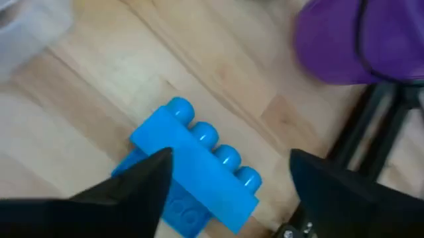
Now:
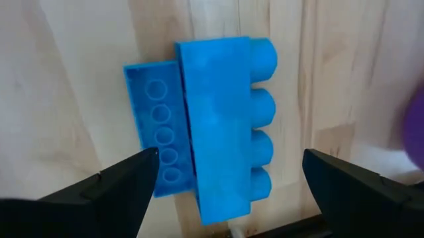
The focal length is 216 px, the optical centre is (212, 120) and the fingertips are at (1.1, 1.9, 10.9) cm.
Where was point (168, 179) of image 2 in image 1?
[190, 222]
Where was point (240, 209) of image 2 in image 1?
[251, 204]
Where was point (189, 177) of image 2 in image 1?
[203, 211]
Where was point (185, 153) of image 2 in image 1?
[188, 198]
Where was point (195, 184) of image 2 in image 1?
[210, 214]
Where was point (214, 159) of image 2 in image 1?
[202, 185]
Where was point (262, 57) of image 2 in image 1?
[180, 109]
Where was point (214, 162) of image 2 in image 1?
[204, 186]
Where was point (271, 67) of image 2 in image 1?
[189, 109]
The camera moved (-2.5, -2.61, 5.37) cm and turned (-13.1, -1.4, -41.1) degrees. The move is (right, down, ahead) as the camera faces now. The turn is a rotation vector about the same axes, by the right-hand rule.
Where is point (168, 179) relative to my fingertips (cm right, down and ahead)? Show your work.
Match in image 1: (190, 222)
Lens distortion: small
With the camera's turn undone = (190, 222) rotated by (13.1, 1.4, 41.1) degrees = (155, 136)
Disparity in y = 136 − 179 = -43 px
Pixels from centre = 136 − 120 = 16 px
Depth = (focal length × move down − pixels from centre × move ahead) / disparity = (216 × (-2.61) − 16 × 5.37) / (-43) = (-563.76 − 85.92) / (-43) = -649.68 / (-43) = 15.1 cm
Right of the camera = (x − centre x) × depth / focal length = (168 − 212) × 15.1 / 216 = -3.1 cm
Down from the camera = (y − centre y) × depth / focal length = (179 − 120) × 15.1 / 216 = 4.1 cm
From the fingertips = (right, down, depth) − fingertips = (-3.1, 4.1, 15.1) − (1.1, 1.9, 10.9) = (-4.2, 2.2, 4.2) cm
Is that point where the fingertips would close? no
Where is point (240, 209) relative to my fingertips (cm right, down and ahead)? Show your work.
Match in image 1: (251, 204)
Lens distortion: small
With the camera's turn undone = (251, 204) rotated by (13.1, 1.4, 41.1) degrees = (209, 161)
Disparity in y = 161 − 209 = -48 px
Pixels from centre = 161 − 120 = 41 px
Depth = (focal length × move down − pixels from centre × move ahead) / disparity = (216 × (-2.61) − 41 × 5.37) / (-48) = (-563.76 − 220.17) / (-48) = -783.93 / (-48) = 16.3 cm
Right of the camera = (x − centre x) × depth / focal length = (240 − 212) × 16.3 / 216 = 2.1 cm
Down from the camera = (y − centre y) × depth / focal length = (209 − 120) × 16.3 / 216 = 6.7 cm
From the fingertips = (right, down, depth) − fingertips = (2.1, 6.7, 16.3) − (1.1, 1.9, 10.9) = (1.0, 4.8, 5.4) cm
Is that point where the fingertips would close? no
